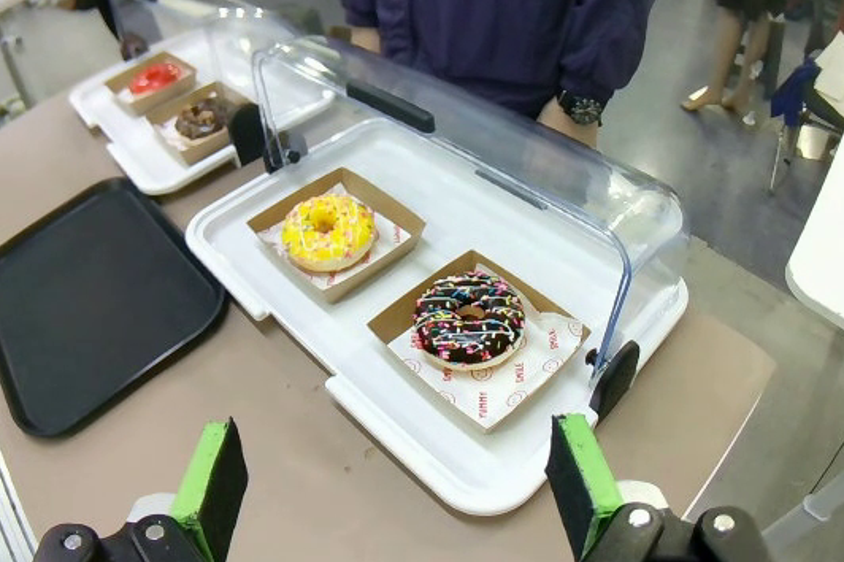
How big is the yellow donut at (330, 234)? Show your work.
True span ≈ 9.5 cm
Edges: (283, 233), (376, 233)
Span in pixels = 376 − 283 = 93 px
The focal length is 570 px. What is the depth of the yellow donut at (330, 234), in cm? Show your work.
Distance from the camera = focal length × true span / span in pixels = 570 × 9.5 / 93 = 58.2 cm
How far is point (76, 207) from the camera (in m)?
0.669
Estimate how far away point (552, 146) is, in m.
0.415
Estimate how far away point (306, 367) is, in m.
0.491
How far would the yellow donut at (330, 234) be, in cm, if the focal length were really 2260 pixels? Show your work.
Distance from the camera = focal length × true span / span in pixels = 2260 × 9.5 / 93 = 230.9 cm
